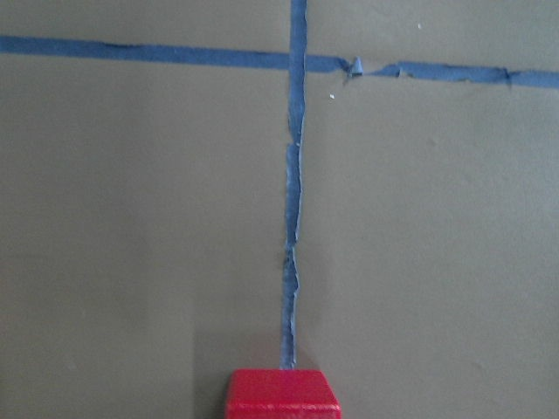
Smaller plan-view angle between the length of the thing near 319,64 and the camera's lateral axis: 2°
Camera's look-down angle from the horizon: 84°
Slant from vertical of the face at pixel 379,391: 90°
